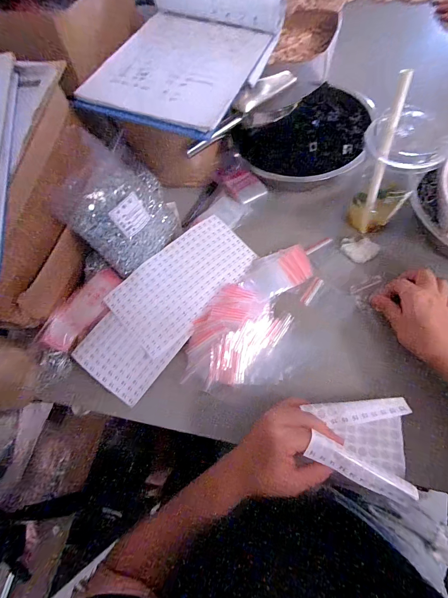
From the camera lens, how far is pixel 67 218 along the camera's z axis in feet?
1.26

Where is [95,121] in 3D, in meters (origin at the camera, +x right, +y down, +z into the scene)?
(-0.187, -0.258, 0.395)

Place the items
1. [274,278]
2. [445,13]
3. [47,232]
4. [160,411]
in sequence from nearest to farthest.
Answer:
[47,232], [160,411], [274,278], [445,13]

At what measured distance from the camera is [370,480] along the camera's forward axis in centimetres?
29.9

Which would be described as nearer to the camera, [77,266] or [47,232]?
[47,232]

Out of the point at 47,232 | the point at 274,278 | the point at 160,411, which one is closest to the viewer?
the point at 47,232

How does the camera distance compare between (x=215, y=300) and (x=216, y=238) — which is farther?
(x=216, y=238)

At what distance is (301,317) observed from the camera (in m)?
0.42

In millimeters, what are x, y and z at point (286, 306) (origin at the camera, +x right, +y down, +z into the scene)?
(93, 11, 419)

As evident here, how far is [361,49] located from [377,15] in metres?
0.10

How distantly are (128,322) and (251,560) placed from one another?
0.39 metres

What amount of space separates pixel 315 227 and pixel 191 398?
0.33m

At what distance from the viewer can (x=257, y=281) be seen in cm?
43.3

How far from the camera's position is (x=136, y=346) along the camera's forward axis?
40.6 cm

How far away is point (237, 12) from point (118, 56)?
0.21 metres

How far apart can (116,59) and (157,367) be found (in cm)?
47.5

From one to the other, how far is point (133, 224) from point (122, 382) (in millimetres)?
222

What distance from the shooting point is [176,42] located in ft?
1.43

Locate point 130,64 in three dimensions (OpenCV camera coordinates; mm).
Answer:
(-144, -360, 413)

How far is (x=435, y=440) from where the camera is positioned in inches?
13.56

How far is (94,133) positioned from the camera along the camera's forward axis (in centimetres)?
39.8

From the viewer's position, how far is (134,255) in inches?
16.48

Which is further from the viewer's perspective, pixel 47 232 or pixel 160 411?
pixel 160 411
